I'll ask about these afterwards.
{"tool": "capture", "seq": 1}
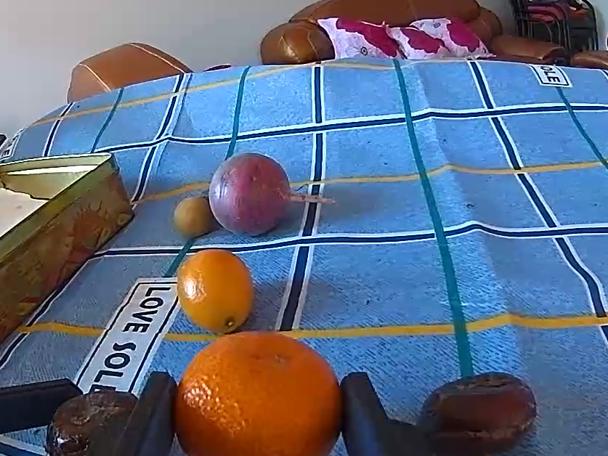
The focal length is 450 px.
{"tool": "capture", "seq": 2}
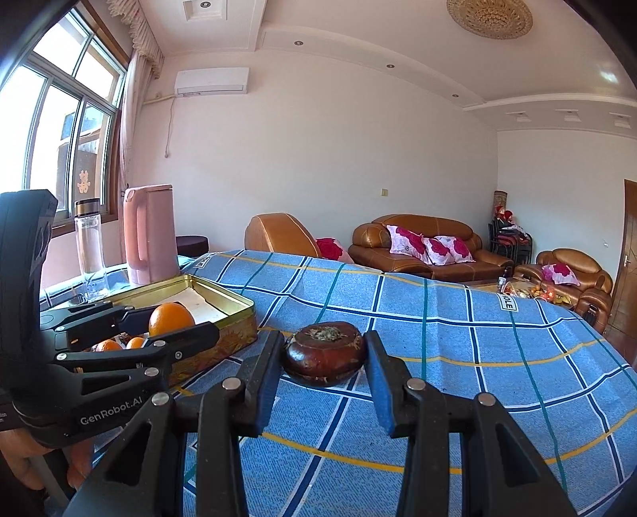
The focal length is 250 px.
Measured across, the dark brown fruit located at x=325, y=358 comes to 3.7 cm.
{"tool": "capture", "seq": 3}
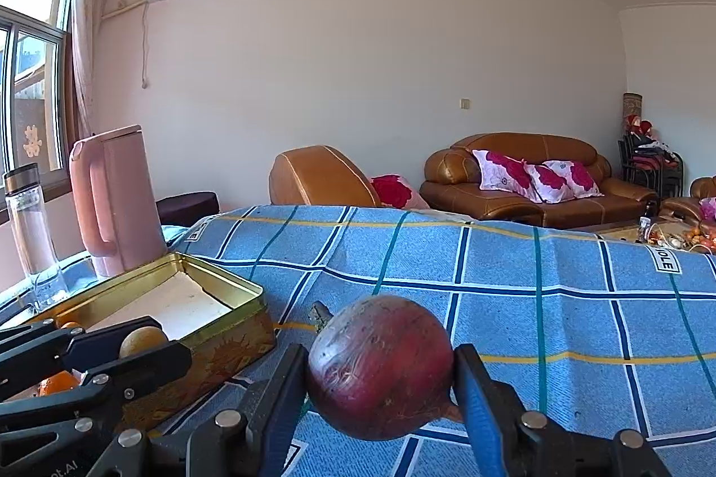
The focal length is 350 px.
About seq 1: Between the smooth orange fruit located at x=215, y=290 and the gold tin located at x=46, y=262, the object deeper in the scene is the gold tin.
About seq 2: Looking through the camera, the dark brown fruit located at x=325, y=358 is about 9.7 cm away.
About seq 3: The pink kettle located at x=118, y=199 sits 38.6 cm from the camera.
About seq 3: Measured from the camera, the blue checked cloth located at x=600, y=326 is 25.1 cm away.
